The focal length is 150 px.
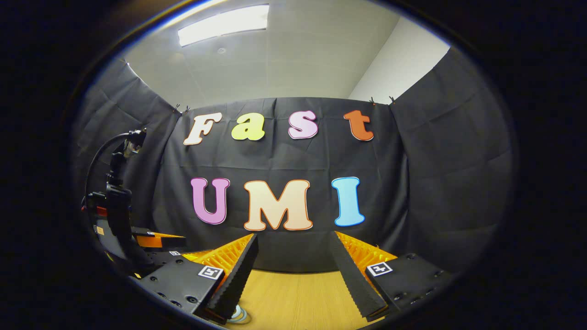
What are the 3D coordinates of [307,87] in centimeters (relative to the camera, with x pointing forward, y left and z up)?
(206.7, -21.5, 153.2)

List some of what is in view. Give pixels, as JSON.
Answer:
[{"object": "ceiling light", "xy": [222, 24]}]

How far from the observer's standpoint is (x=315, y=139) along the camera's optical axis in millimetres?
894

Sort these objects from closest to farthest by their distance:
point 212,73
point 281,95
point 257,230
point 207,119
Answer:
point 257,230
point 207,119
point 212,73
point 281,95

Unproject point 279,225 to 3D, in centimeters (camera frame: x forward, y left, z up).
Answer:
(70.7, 8.0, -33.3)

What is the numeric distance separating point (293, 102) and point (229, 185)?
2.663ft

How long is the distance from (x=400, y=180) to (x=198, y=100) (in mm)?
3366

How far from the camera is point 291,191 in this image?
2.541 feet

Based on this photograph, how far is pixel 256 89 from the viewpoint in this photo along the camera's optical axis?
82.51 inches

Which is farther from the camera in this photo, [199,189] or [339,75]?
[339,75]

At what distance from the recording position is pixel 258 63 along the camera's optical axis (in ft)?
5.009

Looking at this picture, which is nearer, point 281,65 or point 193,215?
point 193,215

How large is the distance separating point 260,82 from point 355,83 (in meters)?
1.548

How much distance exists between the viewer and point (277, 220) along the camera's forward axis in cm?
71.6

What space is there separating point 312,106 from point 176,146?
1143 millimetres

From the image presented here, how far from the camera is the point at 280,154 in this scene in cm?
86.2

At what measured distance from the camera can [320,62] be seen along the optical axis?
1517 millimetres

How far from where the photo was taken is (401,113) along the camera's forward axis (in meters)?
0.814
